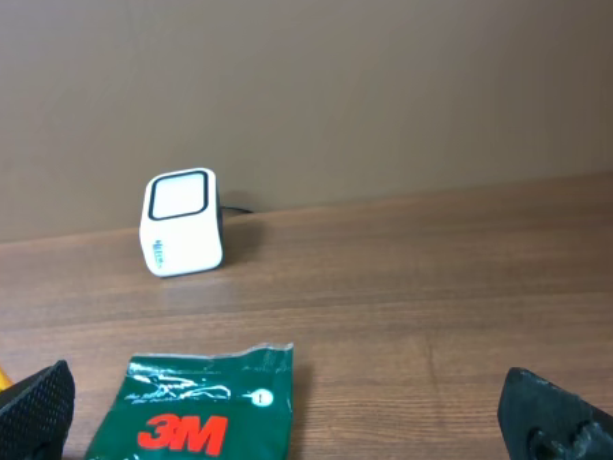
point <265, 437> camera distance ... 11.3 in
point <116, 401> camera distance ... 12.8 in
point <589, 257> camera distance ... 17.3 in
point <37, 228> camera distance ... 26.3 in
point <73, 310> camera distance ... 18.7 in
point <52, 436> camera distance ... 3.3 in
